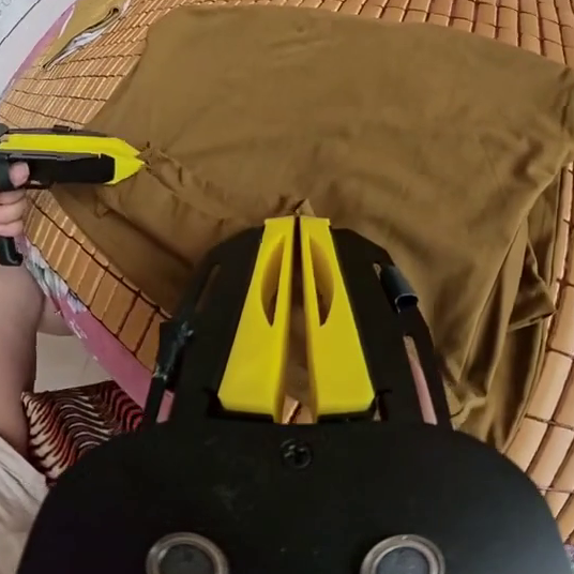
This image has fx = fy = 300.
Q: Depth comparison between the point at 341,478 and the point at 225,228: which is farther?
Options: the point at 341,478 | the point at 225,228
A: the point at 225,228
Q: The point at 261,387 from the point at 390,211, distance?
Options: 10.4 inches | 5.1 inches | 7.3 inches
A: 5.1 inches
Q: distance from the point at 341,478 to the point at 484,153?
Options: 28.1 inches | 14.3 inches | 7.3 inches
A: 7.3 inches
Q: the point at 472,13 further from lens than the point at 261,387
Options: Yes | No
A: Yes
Q: What distance separates the point at 472,13 from the point at 284,36?
Options: 4.0 inches | 2.1 inches | 7.4 inches
A: 7.4 inches
Q: Does the point at 390,211 sit beyond the 4 inches mark from the camera?
Options: No | Yes
A: Yes
Q: Please tell me the depth of the point at 284,36 as seen from the camera.
Options: 5.2 inches | 8.5 inches | 3.2 inches | 13.8 inches
A: 8.5 inches
